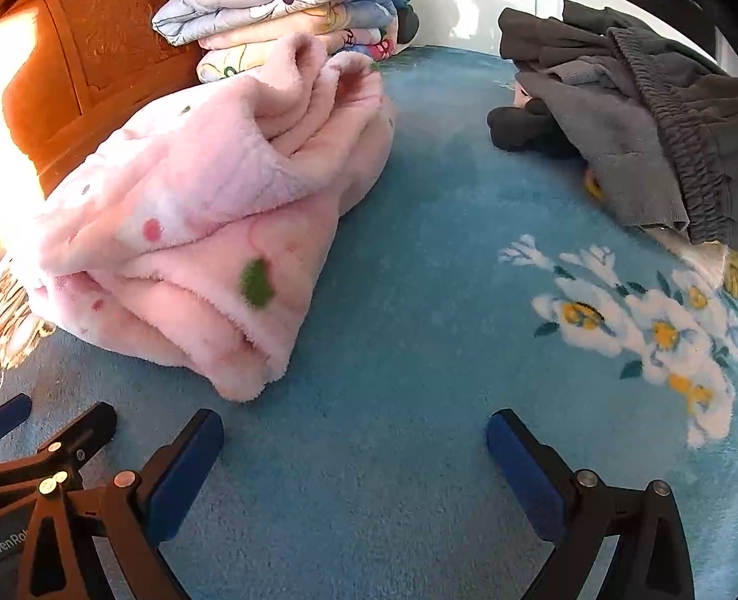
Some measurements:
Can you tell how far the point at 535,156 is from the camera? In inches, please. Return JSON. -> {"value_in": 8.7}
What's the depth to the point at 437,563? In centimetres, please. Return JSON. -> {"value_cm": 7.5}
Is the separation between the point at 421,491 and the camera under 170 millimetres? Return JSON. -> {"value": true}
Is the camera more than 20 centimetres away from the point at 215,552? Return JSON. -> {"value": false}
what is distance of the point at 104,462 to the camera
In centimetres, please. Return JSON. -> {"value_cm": 9.6}
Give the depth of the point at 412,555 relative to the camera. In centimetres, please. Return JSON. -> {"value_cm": 7.8}
